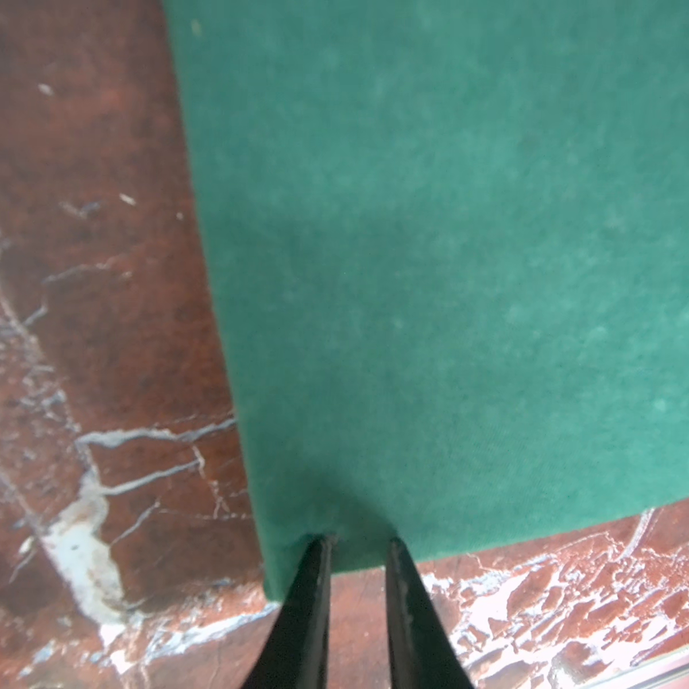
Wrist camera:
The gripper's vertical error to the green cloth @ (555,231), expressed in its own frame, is 7.3 cm up.
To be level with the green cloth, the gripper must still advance 1.2 cm.
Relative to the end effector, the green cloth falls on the right.
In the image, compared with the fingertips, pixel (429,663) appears lower.
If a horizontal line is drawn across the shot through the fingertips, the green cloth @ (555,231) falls above it.
